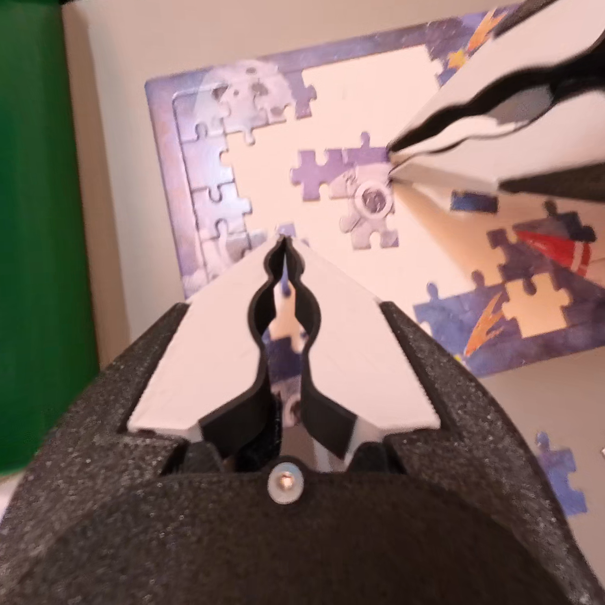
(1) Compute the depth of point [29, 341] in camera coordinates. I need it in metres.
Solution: 0.124 metres
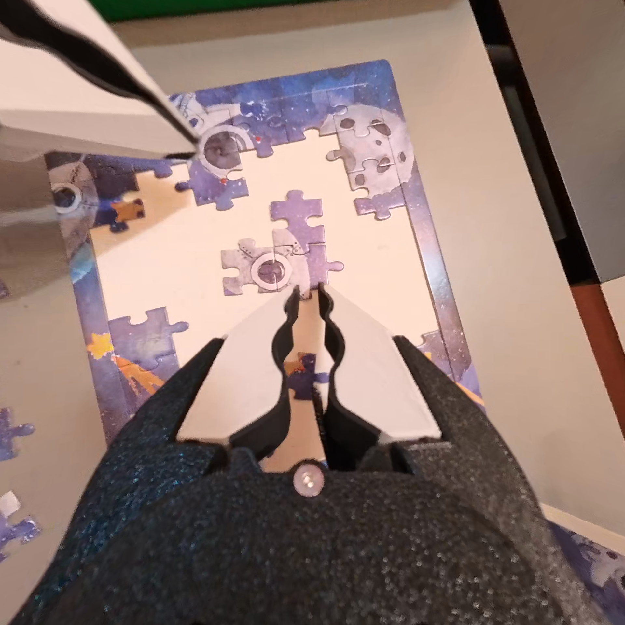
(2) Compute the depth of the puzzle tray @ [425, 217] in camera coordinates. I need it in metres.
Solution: 0.166 metres
